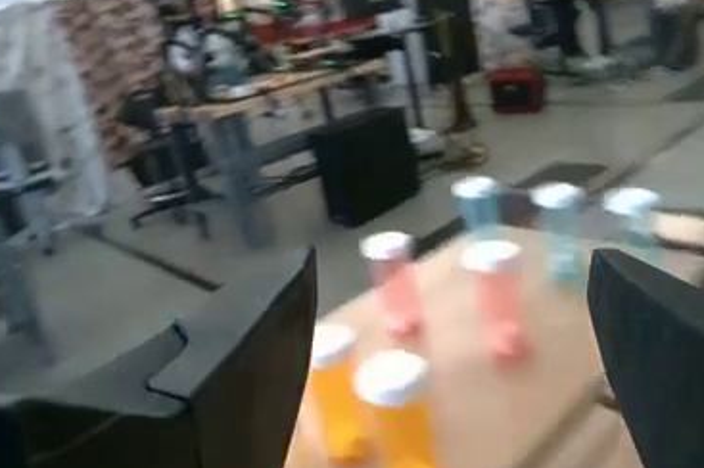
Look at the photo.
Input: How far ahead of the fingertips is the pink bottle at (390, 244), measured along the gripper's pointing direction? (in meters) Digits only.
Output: 0.243
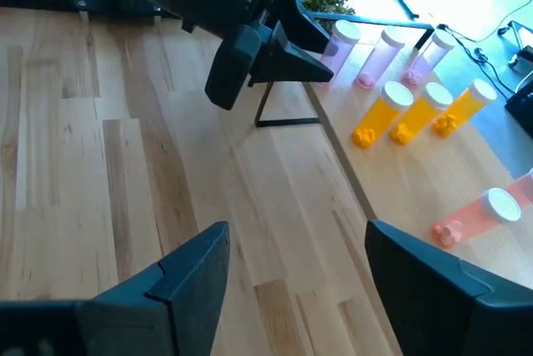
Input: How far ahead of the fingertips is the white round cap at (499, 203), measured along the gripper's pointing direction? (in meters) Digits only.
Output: 0.115
